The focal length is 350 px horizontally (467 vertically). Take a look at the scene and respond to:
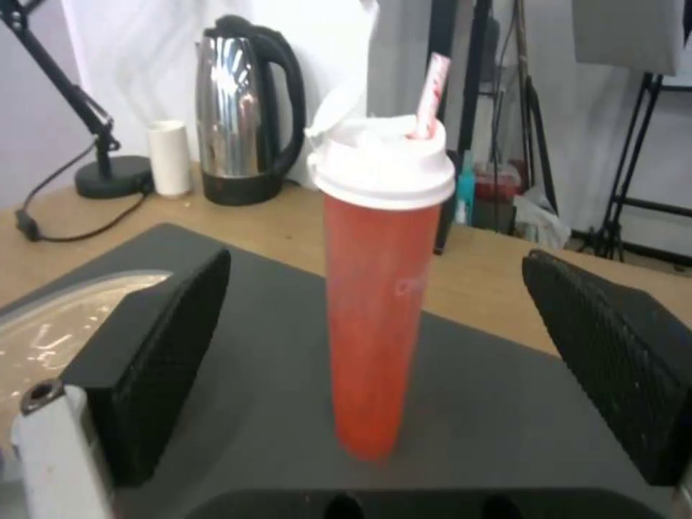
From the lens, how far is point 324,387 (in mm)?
340

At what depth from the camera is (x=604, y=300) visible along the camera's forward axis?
0.289 ft

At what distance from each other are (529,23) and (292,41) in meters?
2.229

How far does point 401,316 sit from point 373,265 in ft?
0.126

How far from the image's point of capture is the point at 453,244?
0.574 m

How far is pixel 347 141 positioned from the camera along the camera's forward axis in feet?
0.647

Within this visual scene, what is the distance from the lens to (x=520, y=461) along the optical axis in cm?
29.0

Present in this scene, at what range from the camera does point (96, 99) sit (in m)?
0.950

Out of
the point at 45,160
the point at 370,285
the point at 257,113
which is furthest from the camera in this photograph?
the point at 45,160

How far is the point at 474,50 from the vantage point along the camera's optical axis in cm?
107.5

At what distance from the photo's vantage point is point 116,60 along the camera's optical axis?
2.861ft

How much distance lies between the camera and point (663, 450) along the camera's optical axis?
0.072m

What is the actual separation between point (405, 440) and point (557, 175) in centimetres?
268.1

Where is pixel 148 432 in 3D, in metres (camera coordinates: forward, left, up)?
(0.075, 0.043, -0.028)

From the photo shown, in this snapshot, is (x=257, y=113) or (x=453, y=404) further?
(x=257, y=113)

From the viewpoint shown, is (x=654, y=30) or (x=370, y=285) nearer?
(x=370, y=285)

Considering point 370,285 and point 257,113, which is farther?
point 257,113

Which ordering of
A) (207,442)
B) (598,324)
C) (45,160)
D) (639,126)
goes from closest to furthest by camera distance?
(598,324)
(207,442)
(45,160)
(639,126)

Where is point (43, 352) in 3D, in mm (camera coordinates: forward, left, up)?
(293, 256, -61)

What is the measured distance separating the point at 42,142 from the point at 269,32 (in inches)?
29.52

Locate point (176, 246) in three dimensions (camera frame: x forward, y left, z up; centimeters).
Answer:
(53.1, 25.9, 1.3)

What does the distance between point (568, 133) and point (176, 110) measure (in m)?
2.492

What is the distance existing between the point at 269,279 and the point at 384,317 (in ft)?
0.919
